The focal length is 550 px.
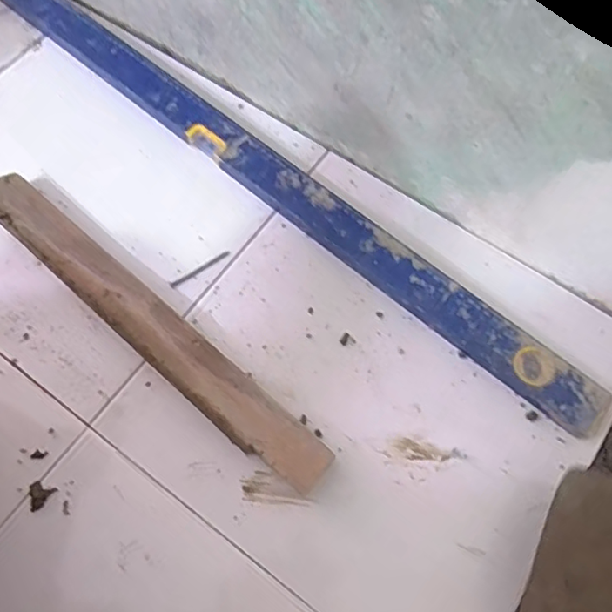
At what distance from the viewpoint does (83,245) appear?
55.7 centimetres

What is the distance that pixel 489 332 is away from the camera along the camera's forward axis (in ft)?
1.772

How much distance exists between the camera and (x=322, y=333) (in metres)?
0.558

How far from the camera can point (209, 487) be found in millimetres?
499

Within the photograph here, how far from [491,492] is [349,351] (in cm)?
18.3

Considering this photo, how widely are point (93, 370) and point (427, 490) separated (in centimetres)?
33.8

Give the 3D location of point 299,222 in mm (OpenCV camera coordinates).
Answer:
(-6, -88, 588)

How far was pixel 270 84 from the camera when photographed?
631 mm

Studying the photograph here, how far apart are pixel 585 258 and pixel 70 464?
20.75 inches

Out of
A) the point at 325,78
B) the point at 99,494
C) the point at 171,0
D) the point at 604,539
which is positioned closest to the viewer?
the point at 604,539

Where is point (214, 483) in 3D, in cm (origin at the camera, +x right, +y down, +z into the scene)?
(-8.3, 16.2, 49.9)

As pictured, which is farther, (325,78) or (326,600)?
(325,78)

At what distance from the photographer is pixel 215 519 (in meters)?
0.489

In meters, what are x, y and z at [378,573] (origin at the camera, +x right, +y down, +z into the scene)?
(0.062, 0.230, 0.473)

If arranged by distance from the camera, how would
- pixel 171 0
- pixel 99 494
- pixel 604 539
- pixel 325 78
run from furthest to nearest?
pixel 171 0 → pixel 325 78 → pixel 99 494 → pixel 604 539

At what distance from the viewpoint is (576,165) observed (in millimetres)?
464

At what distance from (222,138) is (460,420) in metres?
0.395

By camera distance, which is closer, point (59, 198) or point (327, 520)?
point (327, 520)

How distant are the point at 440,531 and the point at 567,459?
5.35 inches

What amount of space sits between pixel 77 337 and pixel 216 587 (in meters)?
0.274

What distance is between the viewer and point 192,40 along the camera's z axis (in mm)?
661

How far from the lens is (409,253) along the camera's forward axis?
0.573 metres

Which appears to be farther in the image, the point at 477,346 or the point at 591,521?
the point at 477,346
